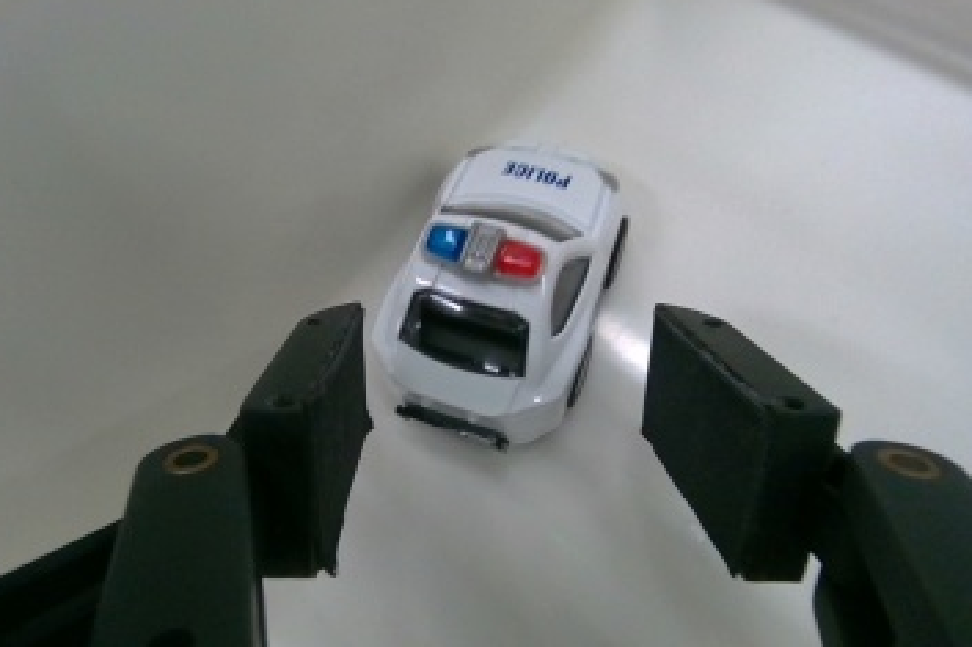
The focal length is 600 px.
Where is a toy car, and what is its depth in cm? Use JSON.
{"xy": [483, 326], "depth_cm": 12.0}
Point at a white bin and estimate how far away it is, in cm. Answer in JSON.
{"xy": [166, 152], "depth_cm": 9.1}
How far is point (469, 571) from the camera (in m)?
0.126
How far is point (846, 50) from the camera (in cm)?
14.3
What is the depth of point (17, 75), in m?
0.072
